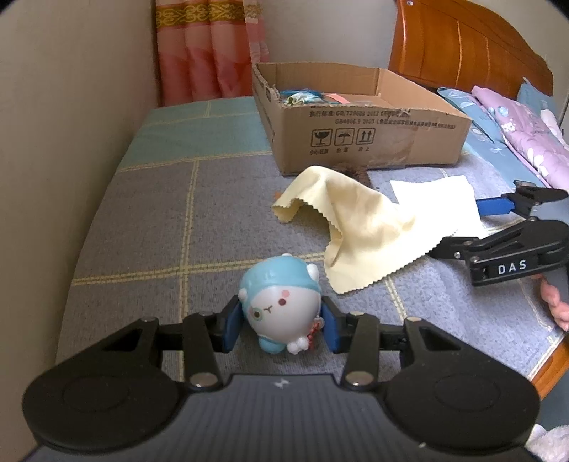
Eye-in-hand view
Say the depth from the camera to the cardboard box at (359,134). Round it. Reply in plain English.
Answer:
I'd estimate 24 cm.
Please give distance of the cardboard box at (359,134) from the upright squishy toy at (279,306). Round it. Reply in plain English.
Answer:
20 cm
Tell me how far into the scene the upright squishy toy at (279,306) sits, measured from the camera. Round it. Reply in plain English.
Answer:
12 cm or so.
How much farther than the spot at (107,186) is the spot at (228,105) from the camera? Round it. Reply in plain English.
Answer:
Estimated 12 cm.
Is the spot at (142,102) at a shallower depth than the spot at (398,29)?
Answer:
Yes.
